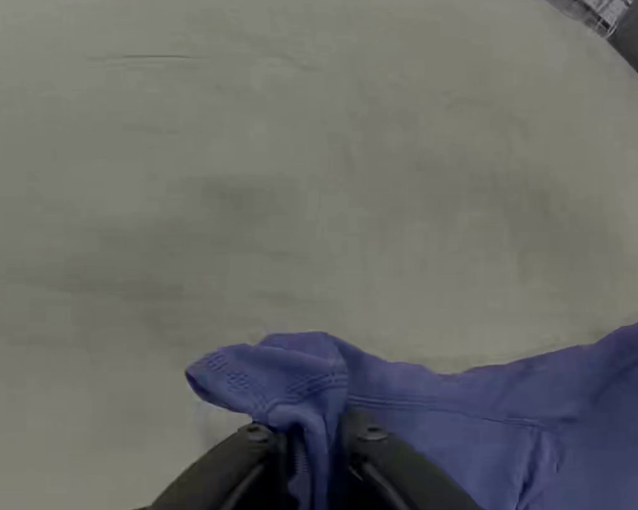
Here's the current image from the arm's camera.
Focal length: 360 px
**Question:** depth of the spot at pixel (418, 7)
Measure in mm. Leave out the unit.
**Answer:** 468

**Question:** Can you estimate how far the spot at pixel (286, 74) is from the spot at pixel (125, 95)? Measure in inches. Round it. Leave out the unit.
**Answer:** 6

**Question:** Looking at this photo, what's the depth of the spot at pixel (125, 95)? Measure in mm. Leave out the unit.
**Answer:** 253

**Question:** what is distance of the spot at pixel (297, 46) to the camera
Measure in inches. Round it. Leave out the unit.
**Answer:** 13

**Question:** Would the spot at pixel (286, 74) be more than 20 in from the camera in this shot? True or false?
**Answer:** false

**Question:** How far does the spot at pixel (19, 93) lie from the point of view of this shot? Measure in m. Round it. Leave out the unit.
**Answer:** 0.23

